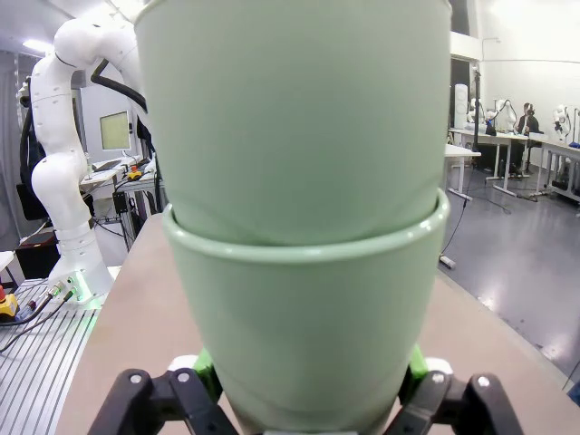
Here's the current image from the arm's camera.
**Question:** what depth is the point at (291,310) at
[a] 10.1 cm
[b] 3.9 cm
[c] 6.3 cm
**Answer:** [c]

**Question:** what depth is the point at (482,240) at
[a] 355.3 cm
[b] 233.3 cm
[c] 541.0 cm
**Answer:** [b]

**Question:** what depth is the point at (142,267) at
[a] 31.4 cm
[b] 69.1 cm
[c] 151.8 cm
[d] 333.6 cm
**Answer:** [b]

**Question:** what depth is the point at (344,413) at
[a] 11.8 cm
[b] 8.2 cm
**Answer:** [b]

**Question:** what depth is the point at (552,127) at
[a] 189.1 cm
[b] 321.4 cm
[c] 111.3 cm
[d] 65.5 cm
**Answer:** [b]

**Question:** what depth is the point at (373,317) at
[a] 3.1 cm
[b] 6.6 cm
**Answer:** [b]

